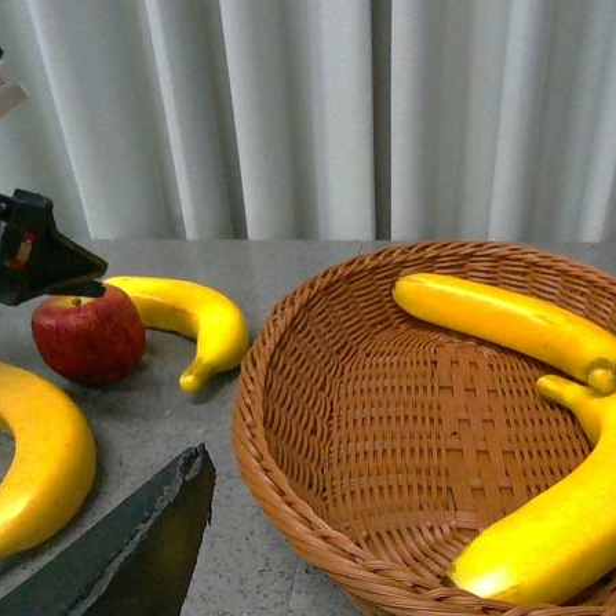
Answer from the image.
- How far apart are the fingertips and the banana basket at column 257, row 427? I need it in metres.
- About 0.17 metres.
